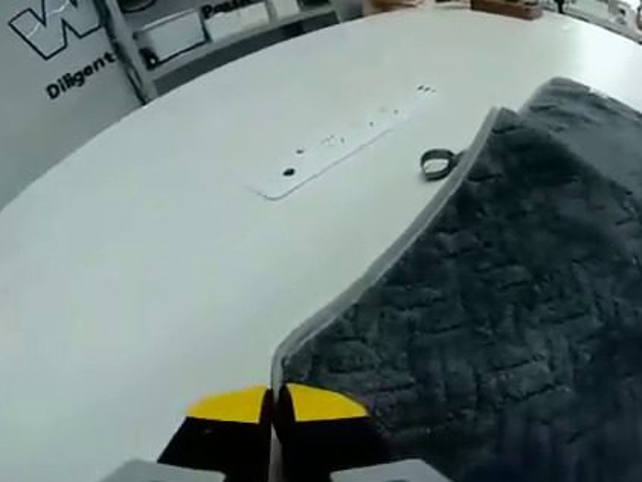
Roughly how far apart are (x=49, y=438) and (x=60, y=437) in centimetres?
1.3

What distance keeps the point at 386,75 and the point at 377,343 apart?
1.315 feet

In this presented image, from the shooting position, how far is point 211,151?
1.136 feet

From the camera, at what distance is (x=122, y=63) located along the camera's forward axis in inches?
66.79

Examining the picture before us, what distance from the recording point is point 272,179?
0.276m

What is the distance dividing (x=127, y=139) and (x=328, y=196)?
44.8cm

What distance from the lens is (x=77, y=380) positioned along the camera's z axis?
0.520 feet

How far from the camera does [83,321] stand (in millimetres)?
197

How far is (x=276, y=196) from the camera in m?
0.257

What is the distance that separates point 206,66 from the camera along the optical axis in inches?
79.10

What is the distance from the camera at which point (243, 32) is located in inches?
69.59

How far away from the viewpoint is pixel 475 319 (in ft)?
0.481

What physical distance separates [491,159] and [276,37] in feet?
8.794

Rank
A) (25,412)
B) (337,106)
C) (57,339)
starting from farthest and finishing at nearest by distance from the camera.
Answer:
(337,106) → (57,339) → (25,412)

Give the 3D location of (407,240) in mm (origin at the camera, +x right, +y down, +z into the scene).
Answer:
(52, -1, 189)

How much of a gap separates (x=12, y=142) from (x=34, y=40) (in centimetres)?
73.7

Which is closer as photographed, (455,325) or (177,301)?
(455,325)

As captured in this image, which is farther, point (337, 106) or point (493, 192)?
point (337, 106)

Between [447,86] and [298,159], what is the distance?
237 millimetres

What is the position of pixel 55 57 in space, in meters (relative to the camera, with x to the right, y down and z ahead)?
(-1.714, -1.272, 1.337)

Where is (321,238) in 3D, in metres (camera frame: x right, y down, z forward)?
(0.000, -0.002, 0.214)

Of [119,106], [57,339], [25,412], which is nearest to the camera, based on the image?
[25,412]

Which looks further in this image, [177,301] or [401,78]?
[401,78]
